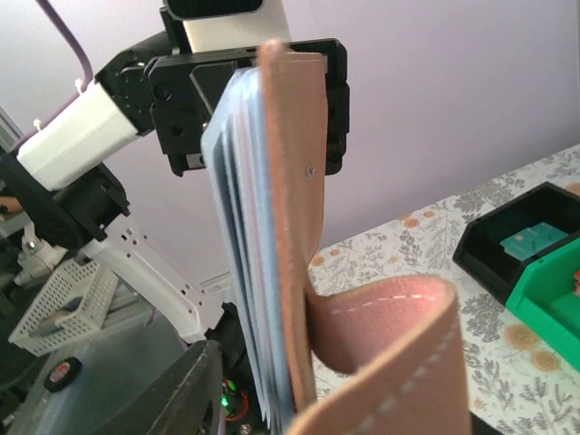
Measured from the camera, point 102,279 is 101.5 cm away.
The distance between the camera and point 413,198 comes out to 84.0 cm.
Relative to the camera, point 217,78 sits at a depth of 17.2 cm.
The depth of point 341,236 is 87.2 cm.
Out of point 9,89 and point 555,321, the one further from the camera is point 9,89.
The straight-line distance between point 217,78 and point 146,253 is 36.8 cm.
